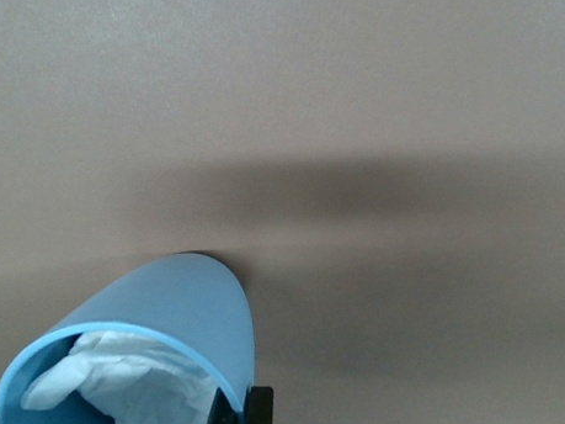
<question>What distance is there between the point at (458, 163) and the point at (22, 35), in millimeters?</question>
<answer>Looks like 205 millimeters.</answer>
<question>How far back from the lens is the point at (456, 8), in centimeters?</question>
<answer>Somewhere near 21.3 centimeters.</answer>
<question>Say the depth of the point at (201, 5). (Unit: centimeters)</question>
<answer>20.6 centimeters from the camera.</answer>
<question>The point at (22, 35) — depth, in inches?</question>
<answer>Somewhere near 8.1 inches.</answer>
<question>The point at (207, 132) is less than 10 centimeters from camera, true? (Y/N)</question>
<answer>N</answer>
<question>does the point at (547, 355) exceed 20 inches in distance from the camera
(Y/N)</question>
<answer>N</answer>
